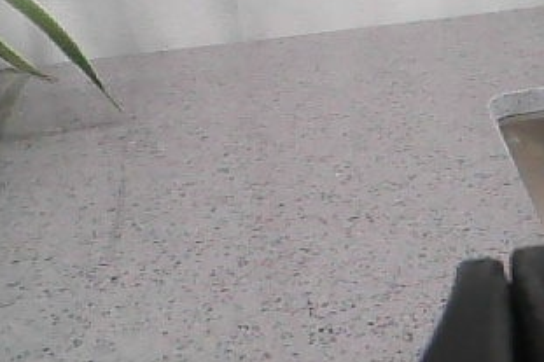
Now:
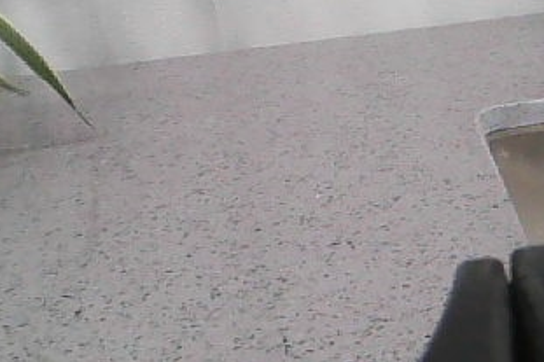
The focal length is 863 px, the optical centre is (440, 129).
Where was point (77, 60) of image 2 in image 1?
[105, 48]
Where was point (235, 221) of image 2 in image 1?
[259, 197]
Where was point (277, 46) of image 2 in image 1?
[295, 36]
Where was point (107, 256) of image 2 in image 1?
[139, 228]
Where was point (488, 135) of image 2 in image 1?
[500, 120]
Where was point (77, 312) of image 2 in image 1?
[113, 278]
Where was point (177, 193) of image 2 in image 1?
[203, 172]
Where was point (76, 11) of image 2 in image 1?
[102, 1]
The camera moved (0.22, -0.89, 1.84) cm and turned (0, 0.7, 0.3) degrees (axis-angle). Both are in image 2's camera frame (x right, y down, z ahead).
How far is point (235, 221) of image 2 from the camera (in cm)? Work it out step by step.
In image 1: (259, 197)
Lens distortion: small
Corrected for the turn = (259, 197) rotated by (0, -0.7, -0.3) degrees = (248, 198)
Shift in y = 198 - 221 = -23 px
Pixels from centre = 198 - 129 = 69 px
Depth = (focal length * move down - pixels from centre * move ahead) / shift = (863 * (-0.89) - 69 * 1.84) / (-23) = (-768.07 - 126.96) / (-23) = -895.03 / (-23) = 38.9 cm
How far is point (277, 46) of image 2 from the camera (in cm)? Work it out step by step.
In image 1: (295, 36)
Lens distortion: small
Corrected for the turn = (295, 36) rotated by (0, -0.7, -0.3) degrees = (284, 37)
Shift in y = 37 - 46 = -9 px, too small to triangulate
Depth by eye ~ 61.4 cm
